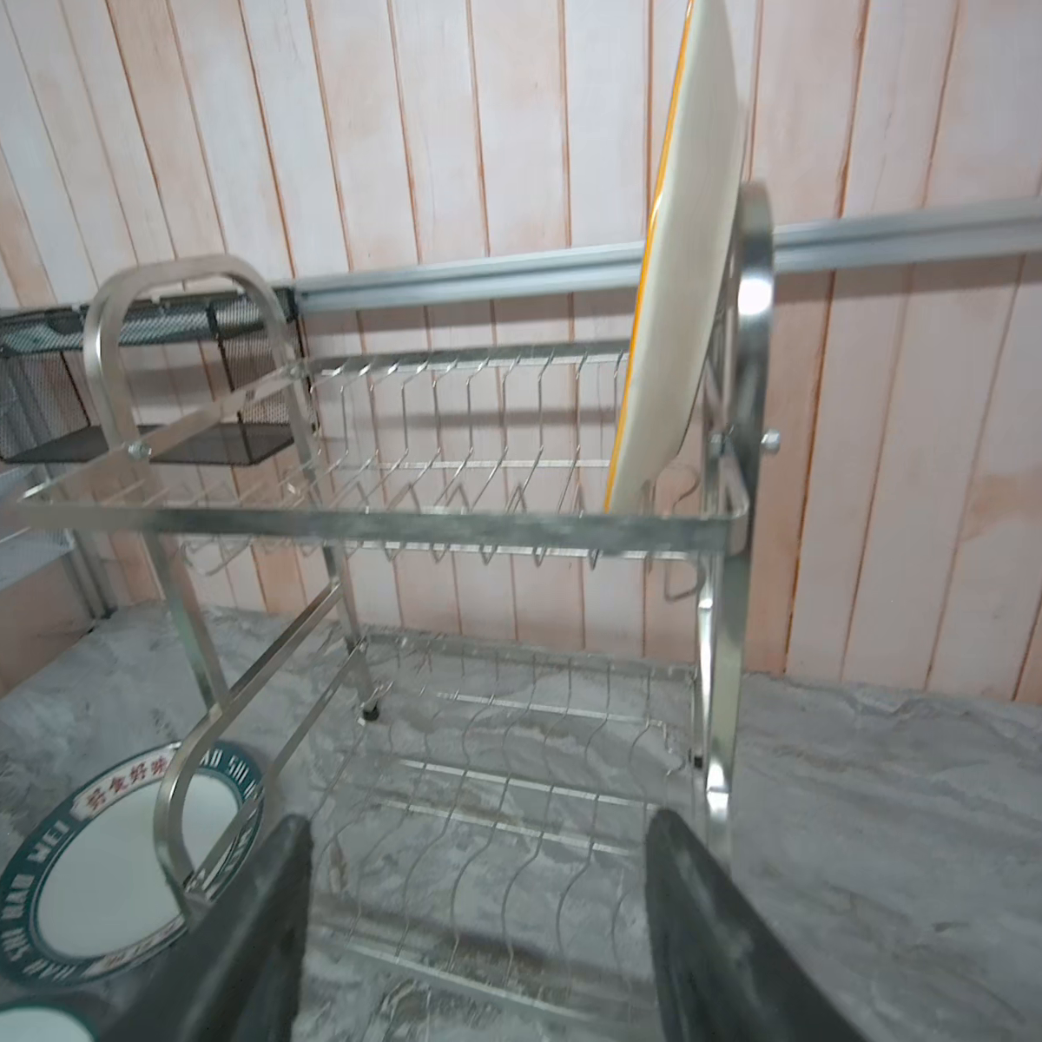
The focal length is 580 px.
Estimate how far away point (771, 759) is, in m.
0.50
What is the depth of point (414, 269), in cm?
52.8
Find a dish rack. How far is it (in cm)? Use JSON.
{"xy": [502, 768], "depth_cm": 52.5}
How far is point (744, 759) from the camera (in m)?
0.50
